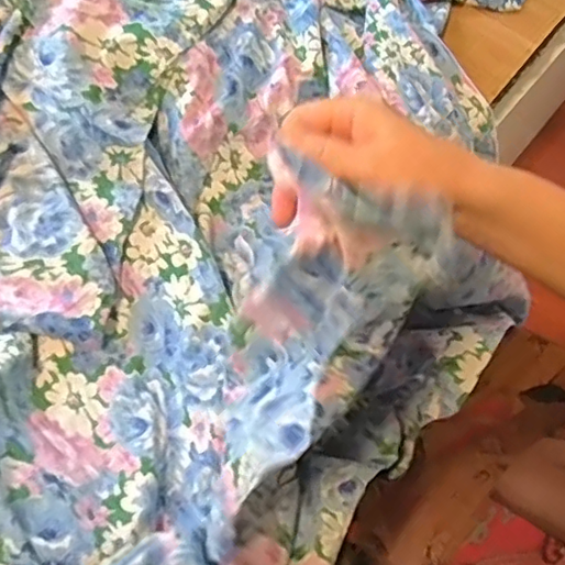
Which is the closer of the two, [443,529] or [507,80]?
[443,529]

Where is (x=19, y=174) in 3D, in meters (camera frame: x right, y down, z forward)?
(-0.292, -0.128, 0.779)

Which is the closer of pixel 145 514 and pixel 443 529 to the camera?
pixel 443 529

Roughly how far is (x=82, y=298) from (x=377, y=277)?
439 millimetres

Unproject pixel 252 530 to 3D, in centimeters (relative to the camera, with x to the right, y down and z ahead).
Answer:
(-1.8, 18.3, 51.9)

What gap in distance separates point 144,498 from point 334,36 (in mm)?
562

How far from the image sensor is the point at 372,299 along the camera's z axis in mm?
393

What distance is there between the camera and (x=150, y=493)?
660 millimetres

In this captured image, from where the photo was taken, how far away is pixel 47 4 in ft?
2.525

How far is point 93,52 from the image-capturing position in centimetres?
75.4

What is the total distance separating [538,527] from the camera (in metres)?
0.308

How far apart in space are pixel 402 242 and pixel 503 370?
28.0cm

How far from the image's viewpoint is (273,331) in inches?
19.57

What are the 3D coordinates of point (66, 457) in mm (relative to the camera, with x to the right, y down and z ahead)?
(-196, 160, 672)

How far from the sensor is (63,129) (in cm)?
75.1

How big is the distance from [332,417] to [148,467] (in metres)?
0.301

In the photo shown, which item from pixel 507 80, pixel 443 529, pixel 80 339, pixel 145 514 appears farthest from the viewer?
pixel 507 80

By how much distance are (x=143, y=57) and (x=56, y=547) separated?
50.5 cm

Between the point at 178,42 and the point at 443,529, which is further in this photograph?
the point at 178,42

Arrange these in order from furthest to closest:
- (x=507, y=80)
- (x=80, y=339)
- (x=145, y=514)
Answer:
(x=507, y=80) > (x=80, y=339) > (x=145, y=514)

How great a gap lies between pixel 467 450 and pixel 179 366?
0.379 metres

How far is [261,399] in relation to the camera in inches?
19.53

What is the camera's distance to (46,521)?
0.600 m
